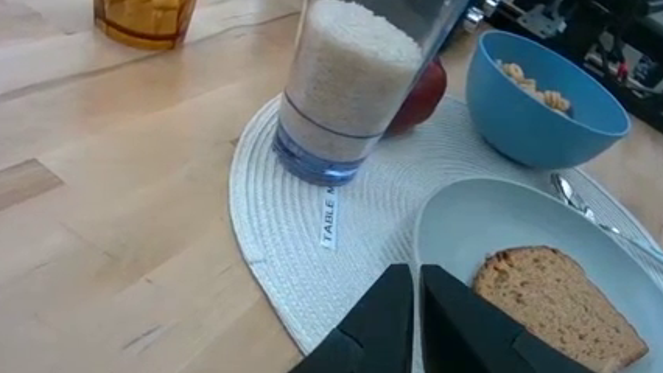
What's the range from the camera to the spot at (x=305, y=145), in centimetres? around 30.4 centimetres
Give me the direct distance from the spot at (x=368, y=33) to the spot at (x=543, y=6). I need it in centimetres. around 71.6 centimetres
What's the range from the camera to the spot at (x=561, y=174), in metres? around 0.451 metres
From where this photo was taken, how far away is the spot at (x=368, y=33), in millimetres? around 252 millimetres
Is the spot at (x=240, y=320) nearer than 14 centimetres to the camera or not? nope
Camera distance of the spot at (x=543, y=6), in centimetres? around 83.6 centimetres
